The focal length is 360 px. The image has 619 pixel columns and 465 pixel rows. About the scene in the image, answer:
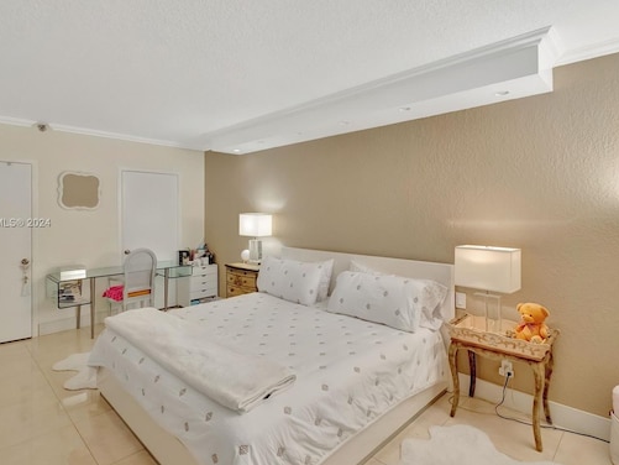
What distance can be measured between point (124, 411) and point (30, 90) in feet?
9.02

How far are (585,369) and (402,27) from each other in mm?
2531

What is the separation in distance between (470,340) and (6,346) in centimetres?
462

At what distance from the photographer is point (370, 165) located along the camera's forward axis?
3.60 m

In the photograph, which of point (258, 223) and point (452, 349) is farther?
point (258, 223)

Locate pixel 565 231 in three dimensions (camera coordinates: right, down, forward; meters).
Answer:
(1.76, -0.01, 2.59)

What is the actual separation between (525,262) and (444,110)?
51.8 inches

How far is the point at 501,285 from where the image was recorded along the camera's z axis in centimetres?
251

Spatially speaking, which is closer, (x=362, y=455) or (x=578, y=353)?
(x=362, y=455)

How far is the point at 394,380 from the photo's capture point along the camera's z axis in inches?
92.4

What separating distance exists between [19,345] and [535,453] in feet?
15.9

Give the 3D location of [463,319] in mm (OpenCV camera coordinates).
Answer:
(1212, 685, 2937)

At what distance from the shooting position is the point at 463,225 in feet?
9.93

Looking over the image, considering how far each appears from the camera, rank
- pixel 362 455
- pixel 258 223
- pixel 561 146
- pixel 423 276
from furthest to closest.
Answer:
1. pixel 258 223
2. pixel 423 276
3. pixel 561 146
4. pixel 362 455

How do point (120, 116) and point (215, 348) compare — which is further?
point (120, 116)

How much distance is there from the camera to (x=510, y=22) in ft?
6.72

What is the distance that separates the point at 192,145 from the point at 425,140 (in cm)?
359

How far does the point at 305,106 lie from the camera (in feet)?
11.3

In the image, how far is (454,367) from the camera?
2719 mm

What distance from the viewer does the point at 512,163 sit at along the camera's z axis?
2.78m

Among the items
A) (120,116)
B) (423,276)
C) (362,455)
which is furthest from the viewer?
(120,116)

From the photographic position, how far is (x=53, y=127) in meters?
4.11

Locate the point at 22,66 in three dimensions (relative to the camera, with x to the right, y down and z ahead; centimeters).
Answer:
(-206, -119, 242)
